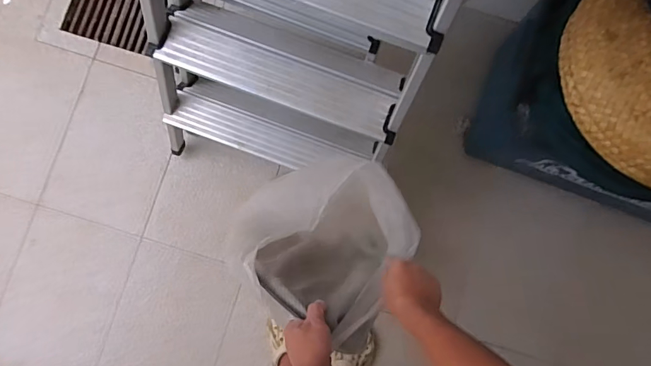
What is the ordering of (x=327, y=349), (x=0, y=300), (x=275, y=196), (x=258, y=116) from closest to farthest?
(x=327, y=349), (x=275, y=196), (x=258, y=116), (x=0, y=300)

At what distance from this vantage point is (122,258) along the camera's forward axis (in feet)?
3.697

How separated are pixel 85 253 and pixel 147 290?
190mm

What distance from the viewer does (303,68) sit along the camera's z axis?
29.70 inches

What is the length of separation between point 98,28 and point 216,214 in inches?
25.45

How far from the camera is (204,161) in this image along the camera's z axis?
3.882ft

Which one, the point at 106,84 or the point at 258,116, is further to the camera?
the point at 106,84

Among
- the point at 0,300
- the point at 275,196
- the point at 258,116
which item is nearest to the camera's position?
the point at 275,196

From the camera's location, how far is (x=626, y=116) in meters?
0.719

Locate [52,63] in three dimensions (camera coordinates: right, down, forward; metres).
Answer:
(-0.767, -0.335, 1.180)

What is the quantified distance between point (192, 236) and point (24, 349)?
0.521 meters

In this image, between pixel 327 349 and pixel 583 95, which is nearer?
pixel 327 349

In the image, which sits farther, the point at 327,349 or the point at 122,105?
the point at 122,105

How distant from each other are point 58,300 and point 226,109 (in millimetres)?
684

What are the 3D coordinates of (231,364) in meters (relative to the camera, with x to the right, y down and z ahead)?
(-0.250, 0.484, 1.115)

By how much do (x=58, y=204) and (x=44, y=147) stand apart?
6.56 inches

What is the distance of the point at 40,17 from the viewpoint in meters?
1.193

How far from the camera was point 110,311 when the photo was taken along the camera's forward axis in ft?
3.654

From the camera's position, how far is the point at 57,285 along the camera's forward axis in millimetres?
1091

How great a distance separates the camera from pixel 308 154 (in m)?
0.945

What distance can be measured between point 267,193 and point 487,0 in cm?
86.6

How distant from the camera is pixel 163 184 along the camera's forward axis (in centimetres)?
115.8

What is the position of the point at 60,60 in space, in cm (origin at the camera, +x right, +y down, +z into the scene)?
(-74.7, -34.4, 118.3)
